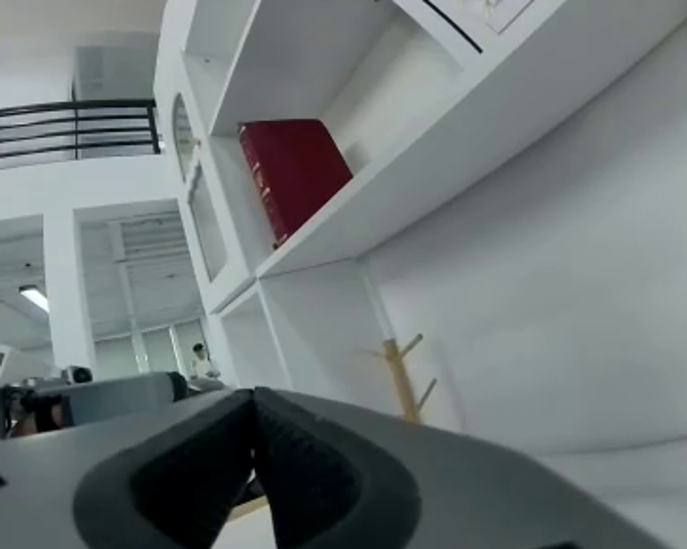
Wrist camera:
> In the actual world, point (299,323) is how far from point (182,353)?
322.1 cm
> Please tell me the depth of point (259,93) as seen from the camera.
44.7 cm
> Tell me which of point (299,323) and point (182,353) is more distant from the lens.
point (182,353)
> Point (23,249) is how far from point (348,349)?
292.9 cm
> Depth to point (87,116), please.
159.5 cm
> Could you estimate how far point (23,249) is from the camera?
147.7 cm
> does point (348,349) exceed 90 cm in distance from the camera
no
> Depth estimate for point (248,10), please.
50.2 cm
